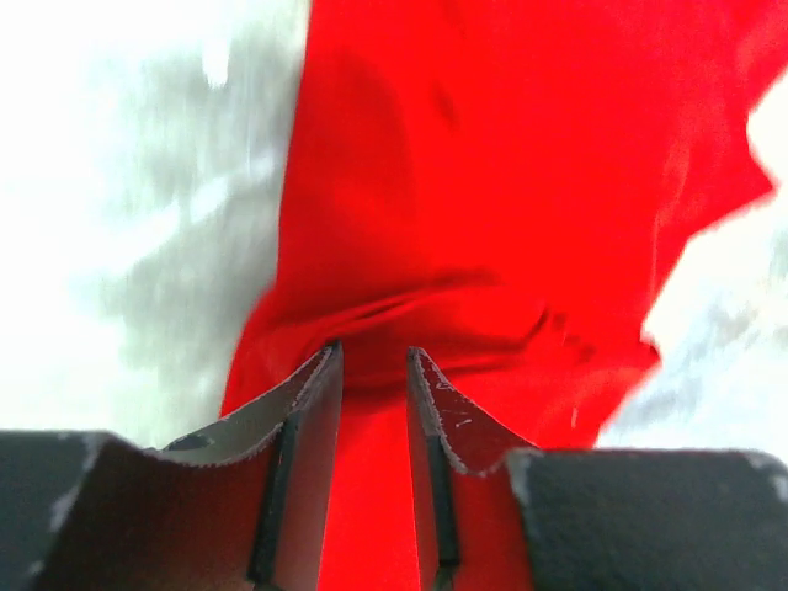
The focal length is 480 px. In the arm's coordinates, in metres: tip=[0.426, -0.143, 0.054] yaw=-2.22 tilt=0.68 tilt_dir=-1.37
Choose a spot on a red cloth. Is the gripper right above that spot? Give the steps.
Red cloth: pixel (507, 165)
Going straight down, the gripper lands at: (333, 315)
Error right in the picture: about 0.075 m
Error up in the picture: about 0.050 m
Picture right, in the arm's axes = (cos(yaw), sin(yaw)) = (cos(-2.22), sin(-2.22)) = (-0.605, -0.797)
Picture up, in the arm's axes = (-sin(yaw), cos(yaw)) = (0.797, -0.605)
Move = error right * picture right + error up * picture up = 0.075 * (-0.605, -0.797) + 0.050 * (0.797, -0.605) = (-0.006, -0.090) m
Target = tip + move = (0.426, -0.143) + (-0.006, -0.090) = (0.420, -0.233) m
Length of the move = sqrt((-0.006)^2 + (-0.090)^2) = 0.090 m
Lined up (within 0.02 m)? 0.090 >= 0.02, so no
